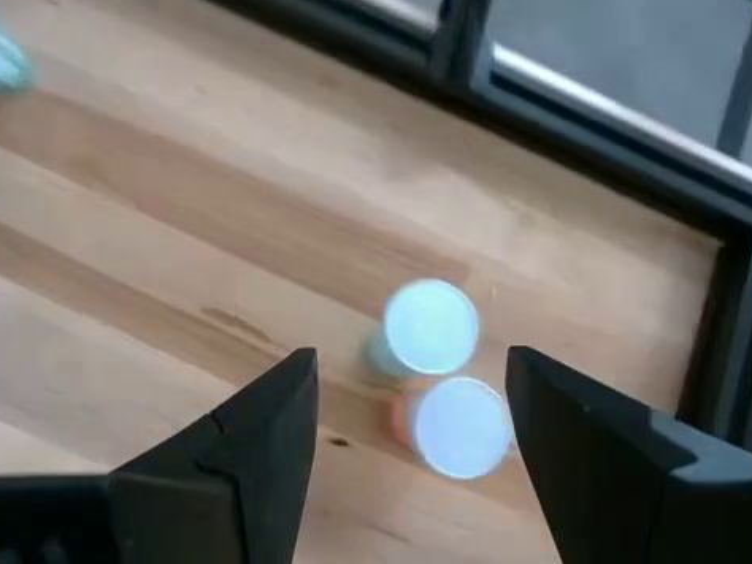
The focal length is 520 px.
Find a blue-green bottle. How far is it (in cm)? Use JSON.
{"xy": [429, 328], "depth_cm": 13.8}
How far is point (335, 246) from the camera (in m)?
0.20
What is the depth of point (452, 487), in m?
0.19
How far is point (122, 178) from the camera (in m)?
0.20
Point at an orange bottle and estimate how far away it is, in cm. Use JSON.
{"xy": [457, 425], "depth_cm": 13.4}
